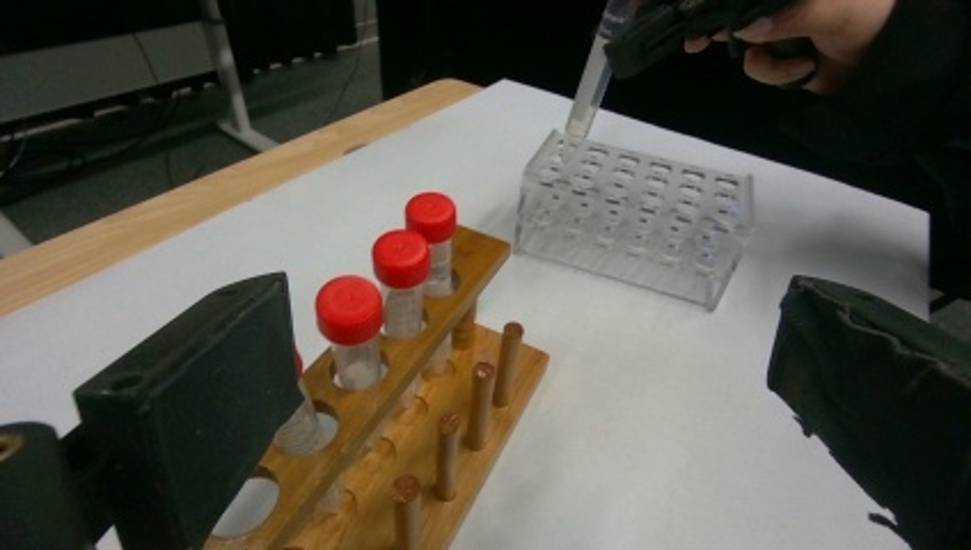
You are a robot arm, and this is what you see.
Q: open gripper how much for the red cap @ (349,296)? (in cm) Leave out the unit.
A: 2.0
